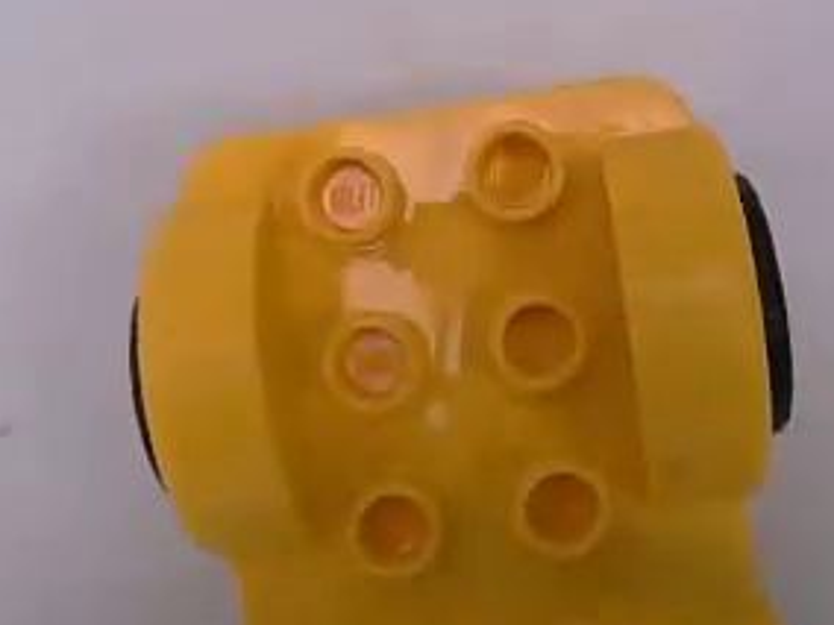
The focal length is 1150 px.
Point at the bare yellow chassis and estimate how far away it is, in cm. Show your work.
Position in the image: (494, 591)
Opposite edges: (238, 602), (751, 533)
Apparent span = sqrt((751 - 238)^2 + (602 - 533)^2) = 518 px
Physical span: about 4.9 cm
Depth = focal length * physical span / apparent span = 1150 * 4.9 / 518 = 10.9 cm
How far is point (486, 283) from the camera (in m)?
0.107
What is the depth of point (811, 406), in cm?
13.0
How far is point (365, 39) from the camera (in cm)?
13.1
